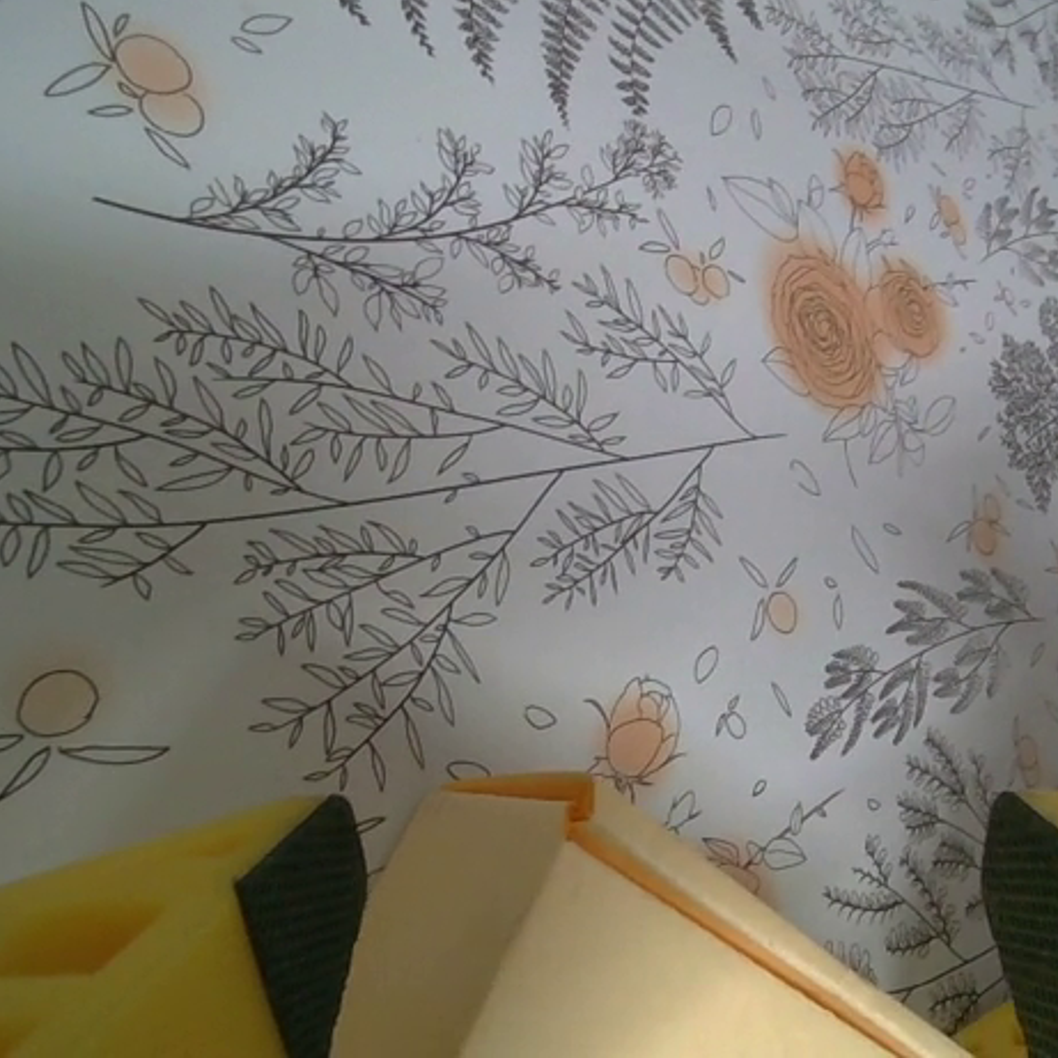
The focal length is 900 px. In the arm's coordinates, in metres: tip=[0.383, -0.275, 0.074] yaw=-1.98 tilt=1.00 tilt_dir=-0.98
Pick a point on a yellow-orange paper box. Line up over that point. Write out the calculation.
Yellow-orange paper box: at (542, 921)
Where the gripper would land: (588, 834)
Offset right in the picture ≈ -0.005 m
Offset up in the picture ≈ -0.009 m
Picture right, in the arm's axes = (cos(yaw), sin(yaw)) = (cos(-1.98), sin(-1.98)) = (-0.398, -0.917)
Picture up, in the arm's axes = (-sin(yaw), cos(yaw)) = (0.917, -0.398)
Move = offset right × picture right + offset up × picture up = -0.005 × (-0.398, -0.917) + (-0.009) × (0.917, -0.398) = (-0.006, 0.008) m
Goal = tip + move = (0.383, -0.275) + (-0.006, 0.008) = (0.377, -0.267) m
Length of the move = √((-0.006)² + 0.008²) = 0.010 m
Already lined up (within 0.02 m)? 0.010 < 0.02, so yes
